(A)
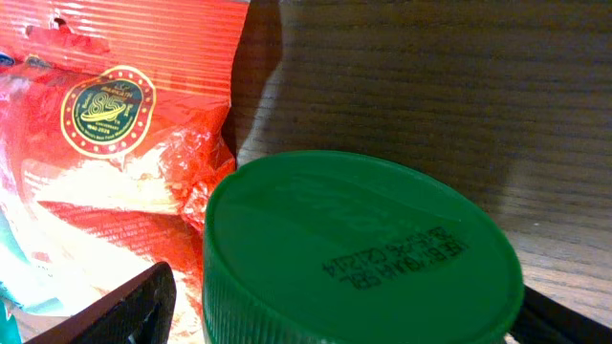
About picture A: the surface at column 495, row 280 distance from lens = 2.4 inches
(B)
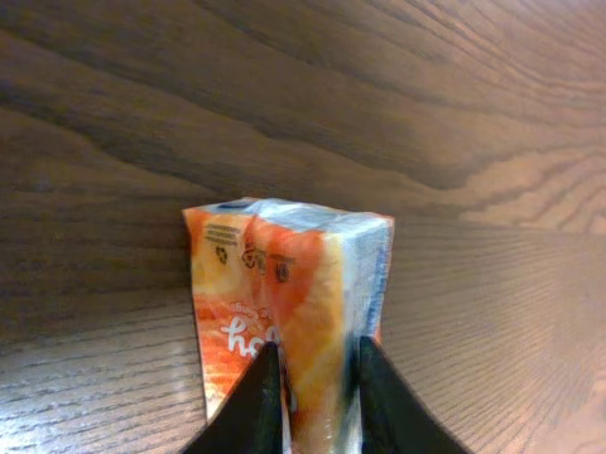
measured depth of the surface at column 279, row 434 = 3.2 inches
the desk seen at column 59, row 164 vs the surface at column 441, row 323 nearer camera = The desk seen at column 59, row 164
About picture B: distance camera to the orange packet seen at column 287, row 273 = 3.2 inches
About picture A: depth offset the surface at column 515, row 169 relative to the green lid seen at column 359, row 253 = 0.9 inches
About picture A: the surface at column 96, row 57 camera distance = 3.5 inches
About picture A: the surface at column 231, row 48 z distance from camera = 3.0 inches
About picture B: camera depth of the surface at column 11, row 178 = 3.4 inches
